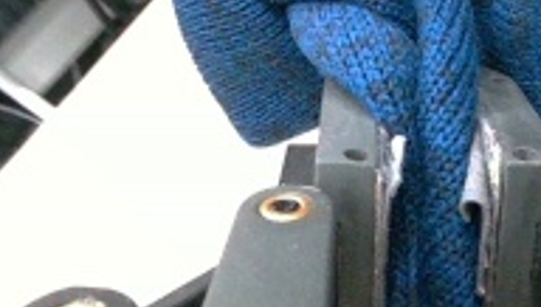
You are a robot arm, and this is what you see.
**Question:** Which has the lower depth value, pixel 387,111 or pixel 97,94?
**Answer:** Pixel 387,111

**Question:** I need to know if pixel 387,268 is closer than 4 centimeters to the camera. Reply YES or NO.
**Answer:** NO

**Question:** I'd like to know which is nearer the camera: the knit seen at 438,97 or pixel 176,66.
**Answer:** The knit seen at 438,97

